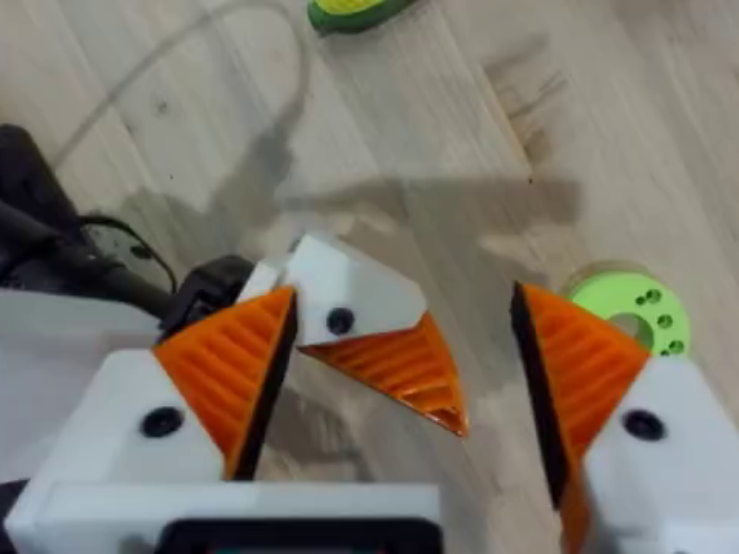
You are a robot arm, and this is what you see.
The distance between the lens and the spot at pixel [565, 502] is 10.6 centimeters.
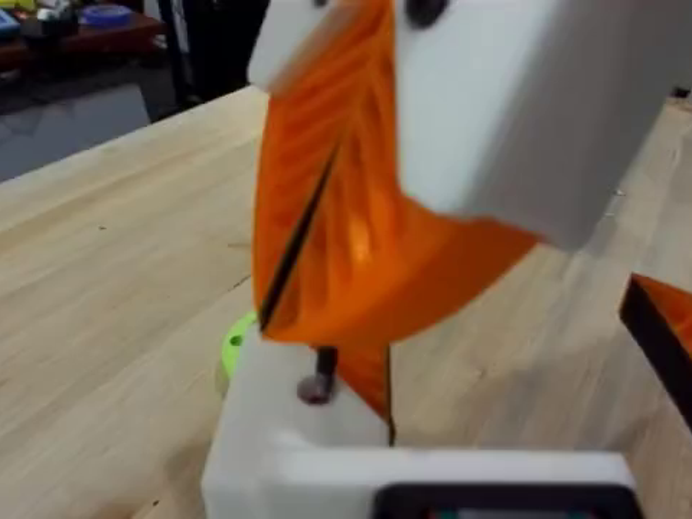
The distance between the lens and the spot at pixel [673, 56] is 8.1 centimeters.
